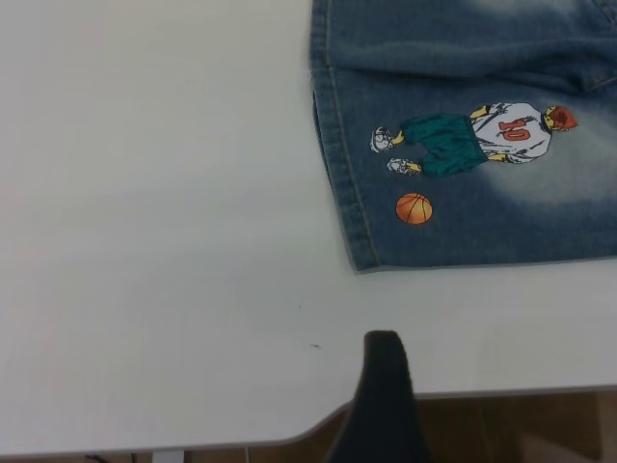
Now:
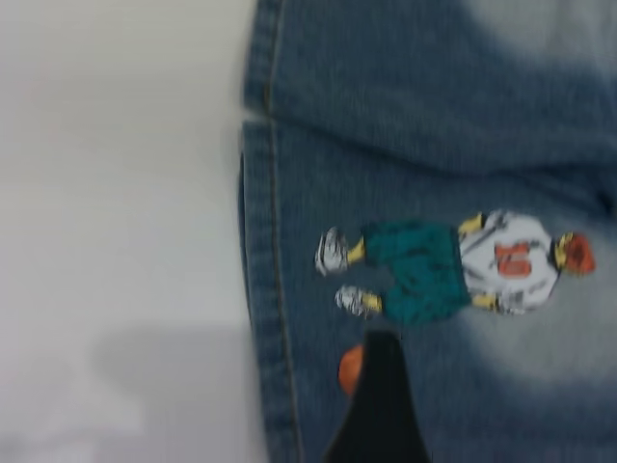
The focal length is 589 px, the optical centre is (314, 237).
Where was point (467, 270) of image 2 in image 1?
[480, 140]
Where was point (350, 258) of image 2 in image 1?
[394, 142]
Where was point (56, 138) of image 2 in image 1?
[195, 100]
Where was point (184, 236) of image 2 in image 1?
[281, 144]
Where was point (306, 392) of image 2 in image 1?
[375, 221]
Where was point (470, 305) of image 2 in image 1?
[487, 160]
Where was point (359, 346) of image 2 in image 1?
[408, 193]
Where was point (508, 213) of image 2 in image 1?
[505, 103]
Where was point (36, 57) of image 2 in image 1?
[178, 60]
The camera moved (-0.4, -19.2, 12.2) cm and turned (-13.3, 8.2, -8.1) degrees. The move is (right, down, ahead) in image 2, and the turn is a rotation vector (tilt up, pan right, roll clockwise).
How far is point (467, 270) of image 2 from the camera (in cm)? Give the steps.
In image 1: (480, 140)
Lens distortion: small
With the camera's turn undone = (480, 140) rotated by (13.3, -8.2, 8.1) degrees = (421, 17)
Parallax in y = 17 - 270 = -253 px
Pixels from centre = 17 - 237 = -220 px
Depth = (focal length × move down - pixels from centre × move ahead) / parallax = (589 × (-19.2) - (-220) × 12.2) / (-253) = (-11308.8 - (-2684)) / (-253) = -8624.8 / (-253) = 34.1 cm
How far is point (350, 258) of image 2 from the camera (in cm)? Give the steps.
In image 1: (394, 142)
Lens distortion: small
With the camera's turn undone = (394, 142) rotated by (13.3, -8.2, 8.1) degrees = (335, 3)
Parallax in y = 3 - 258 = -255 px
Pixels from centre = 3 - 237 = -234 px
Depth = (focal length × move down - pixels from centre × move ahead) / parallax = (589 × (-19.2) - (-234) × 12.2) / (-255) = (-11308.8 - (-2854.8)) / (-255) = -8454 / (-255) = 33.2 cm
